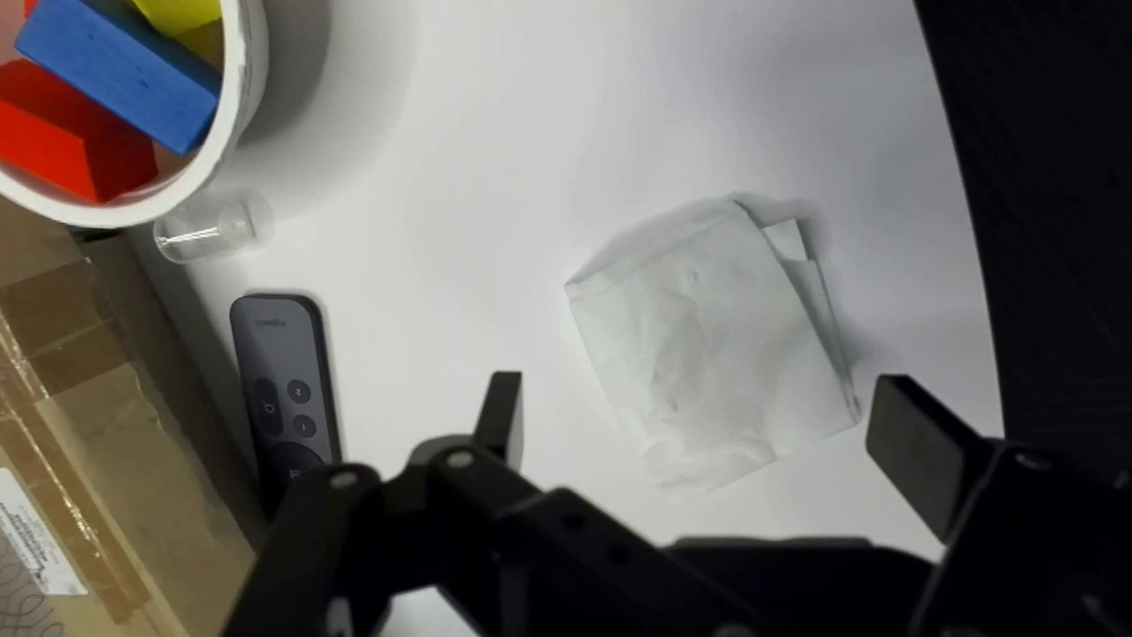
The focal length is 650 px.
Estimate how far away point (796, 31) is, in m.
0.249
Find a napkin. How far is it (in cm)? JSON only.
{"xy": [715, 344], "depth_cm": 26.8}
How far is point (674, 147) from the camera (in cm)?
27.1
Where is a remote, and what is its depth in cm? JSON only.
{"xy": [284, 388], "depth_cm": 33.8}
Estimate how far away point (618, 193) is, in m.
0.281
